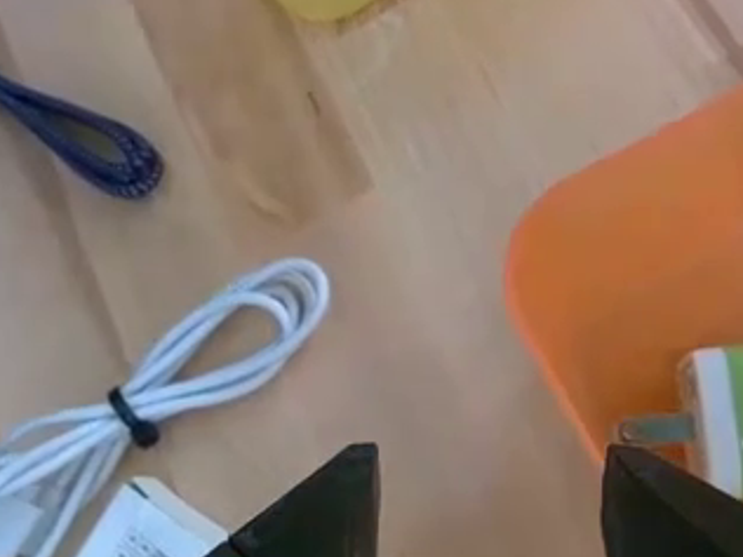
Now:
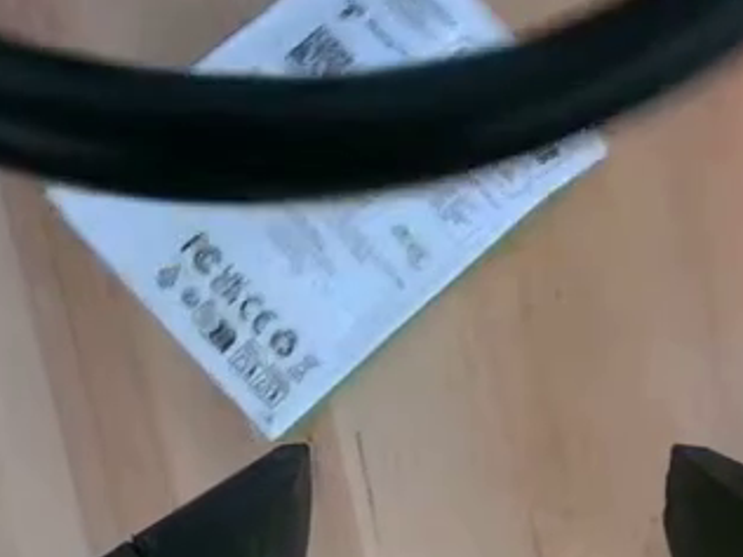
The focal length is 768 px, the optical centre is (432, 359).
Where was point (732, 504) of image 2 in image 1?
on the gripper
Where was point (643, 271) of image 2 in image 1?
out of view
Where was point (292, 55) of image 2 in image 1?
out of view
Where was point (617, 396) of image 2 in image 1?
out of view
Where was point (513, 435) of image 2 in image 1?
out of view
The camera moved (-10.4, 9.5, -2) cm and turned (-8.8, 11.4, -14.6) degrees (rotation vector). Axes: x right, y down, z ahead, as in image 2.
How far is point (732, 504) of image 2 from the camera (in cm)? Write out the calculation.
Same point in image 1: it moves with the camera, so can't triangulate
Depth by eye ≈ 8.7 cm
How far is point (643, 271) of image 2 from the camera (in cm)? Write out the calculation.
Same point in image 1: out of view, so can't triangulate
Depth by eye ≈ 21.0 cm
